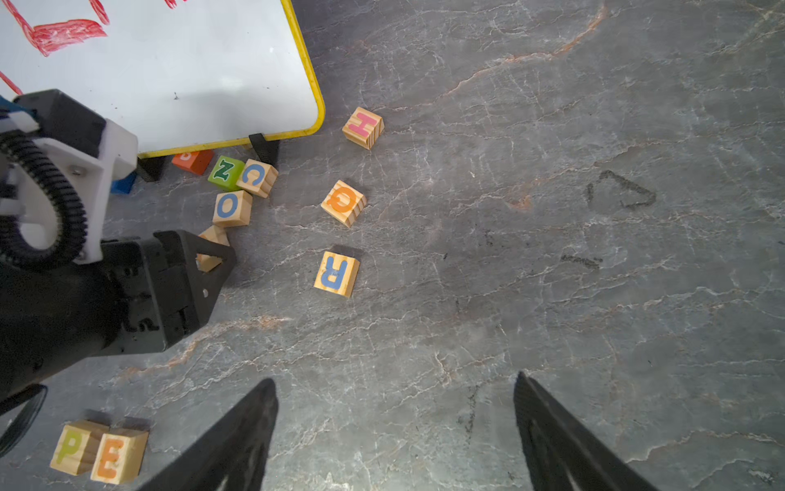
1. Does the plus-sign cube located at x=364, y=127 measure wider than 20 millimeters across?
yep
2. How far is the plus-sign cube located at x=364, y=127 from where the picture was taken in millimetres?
~269 millimeters
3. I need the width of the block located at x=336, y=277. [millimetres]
~32 millimeters
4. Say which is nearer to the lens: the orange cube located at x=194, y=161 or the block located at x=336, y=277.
the block
